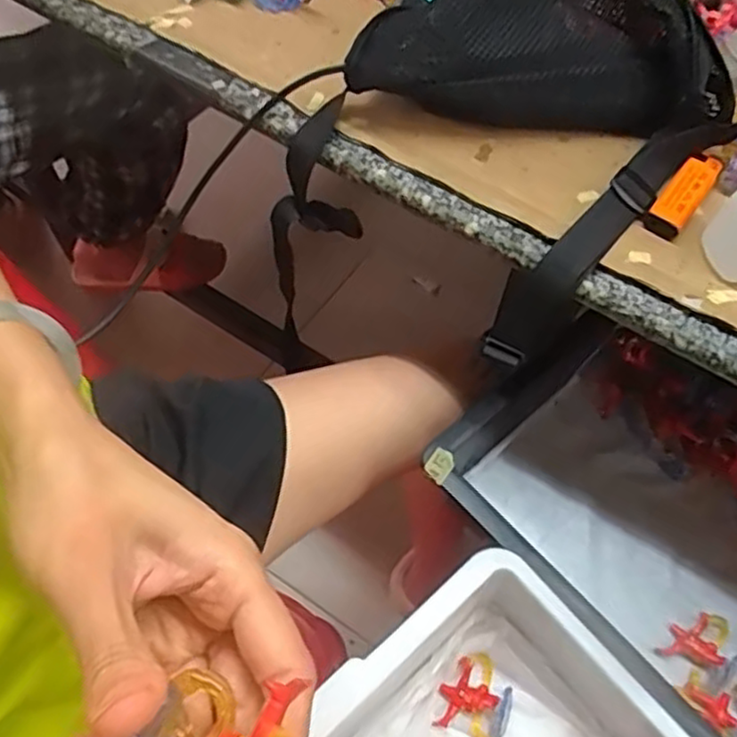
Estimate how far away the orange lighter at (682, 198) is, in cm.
46.0
